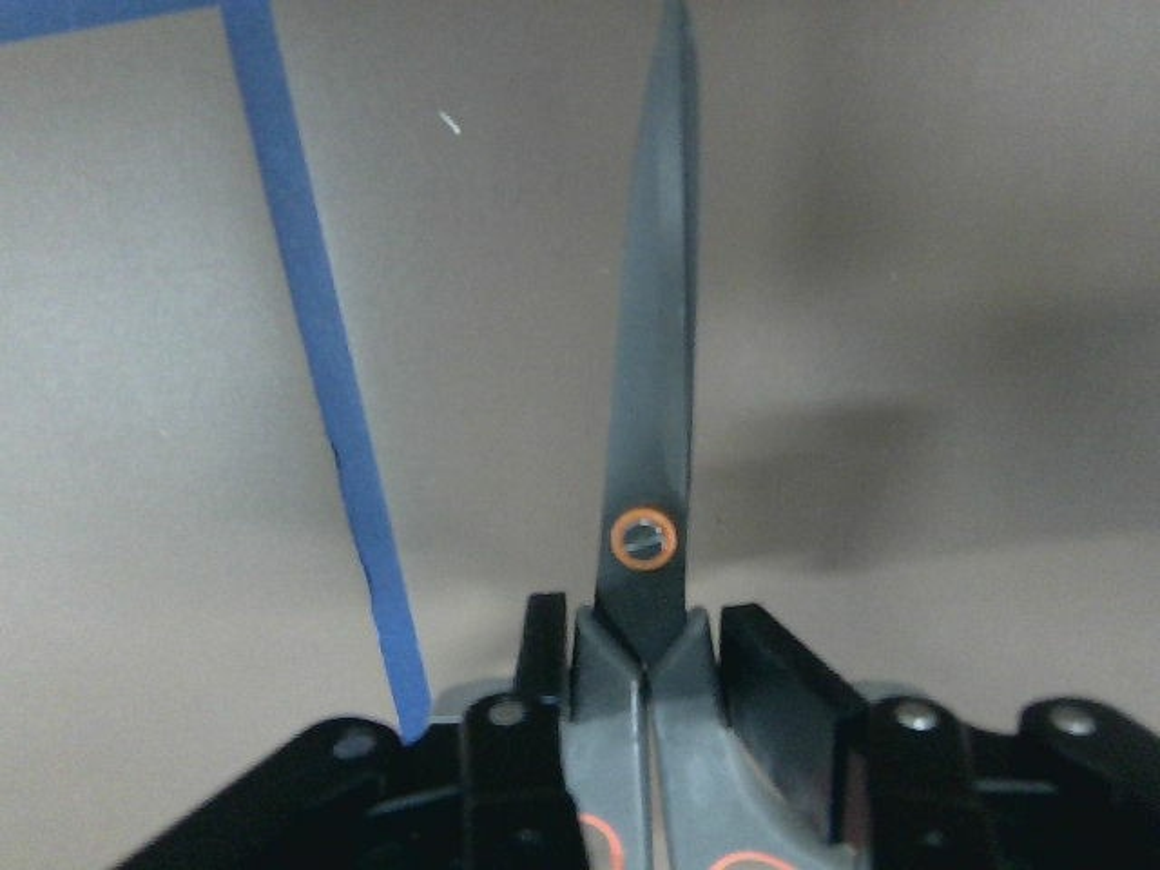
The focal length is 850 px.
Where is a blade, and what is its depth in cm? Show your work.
Position in the image: (649, 439)
Edge pixels: (619, 330), (693, 332)
Size in pixels = √((693 - 619)² + (332 - 330)²) = 74 px
Real size ≈ 1.2 cm
Distance = focal length × real size / size in pixels = 850 × 1.2 / 74 = 13.8 cm
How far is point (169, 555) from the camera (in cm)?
18.7
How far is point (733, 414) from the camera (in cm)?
16.4
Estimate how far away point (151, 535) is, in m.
0.186
